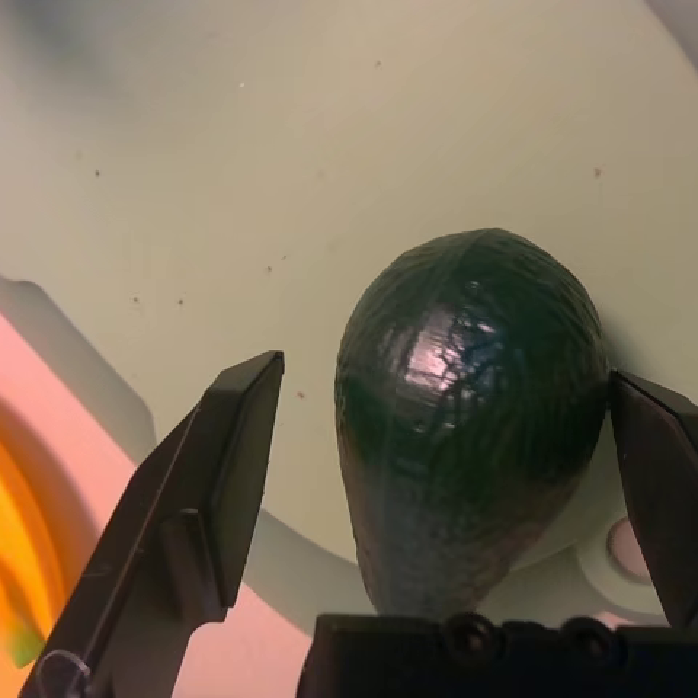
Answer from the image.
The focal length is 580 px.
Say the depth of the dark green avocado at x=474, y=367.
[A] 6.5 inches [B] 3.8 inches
B
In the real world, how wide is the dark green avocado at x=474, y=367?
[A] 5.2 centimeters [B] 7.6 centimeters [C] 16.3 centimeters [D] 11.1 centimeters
A
